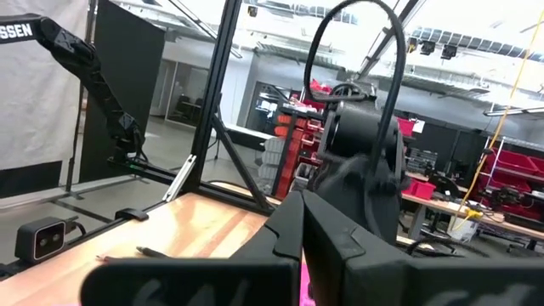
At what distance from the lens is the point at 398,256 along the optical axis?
0.057 metres

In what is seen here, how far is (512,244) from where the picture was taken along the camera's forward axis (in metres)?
3.669

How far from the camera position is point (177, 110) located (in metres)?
4.764

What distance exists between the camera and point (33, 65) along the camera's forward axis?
6.190 ft

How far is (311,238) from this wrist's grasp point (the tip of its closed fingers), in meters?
0.025

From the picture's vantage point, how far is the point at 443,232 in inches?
126.91

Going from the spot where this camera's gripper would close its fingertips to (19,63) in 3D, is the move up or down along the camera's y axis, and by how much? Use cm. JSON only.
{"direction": "up", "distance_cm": 62.3}

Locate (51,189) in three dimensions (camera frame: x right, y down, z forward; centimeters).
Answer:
(-185.7, 29.0, 228.0)

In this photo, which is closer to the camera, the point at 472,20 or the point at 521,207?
the point at 521,207

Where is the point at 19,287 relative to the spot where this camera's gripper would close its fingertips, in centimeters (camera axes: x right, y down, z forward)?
(-31.0, 13.9, 21.4)

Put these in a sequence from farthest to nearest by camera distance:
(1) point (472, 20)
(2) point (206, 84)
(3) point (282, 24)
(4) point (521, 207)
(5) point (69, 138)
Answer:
(3) point (282, 24) → (1) point (472, 20) → (4) point (521, 207) → (5) point (69, 138) → (2) point (206, 84)

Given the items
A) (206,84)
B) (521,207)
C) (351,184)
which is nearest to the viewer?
(351,184)

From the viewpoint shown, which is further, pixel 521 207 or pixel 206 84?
pixel 521 207

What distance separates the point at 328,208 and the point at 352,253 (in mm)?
27

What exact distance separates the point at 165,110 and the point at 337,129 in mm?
4989

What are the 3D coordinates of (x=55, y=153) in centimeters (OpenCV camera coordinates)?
(-175.6, -0.8, 219.8)

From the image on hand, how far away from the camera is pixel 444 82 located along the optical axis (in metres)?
4.276

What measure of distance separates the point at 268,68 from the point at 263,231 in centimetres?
501.8

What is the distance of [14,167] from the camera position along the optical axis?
1.944m

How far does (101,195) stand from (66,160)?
0.463 m

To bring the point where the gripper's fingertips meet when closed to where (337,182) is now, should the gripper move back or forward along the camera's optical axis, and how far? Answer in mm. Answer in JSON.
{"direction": "forward", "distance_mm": 91}

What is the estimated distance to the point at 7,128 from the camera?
1.841 metres

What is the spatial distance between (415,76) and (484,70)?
2.936ft

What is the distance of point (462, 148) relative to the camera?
3.691 m

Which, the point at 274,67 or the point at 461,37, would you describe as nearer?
the point at 461,37

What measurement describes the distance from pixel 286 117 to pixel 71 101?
187.5cm

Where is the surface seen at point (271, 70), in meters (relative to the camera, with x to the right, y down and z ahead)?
(-0.031, -1.480, 4.831)
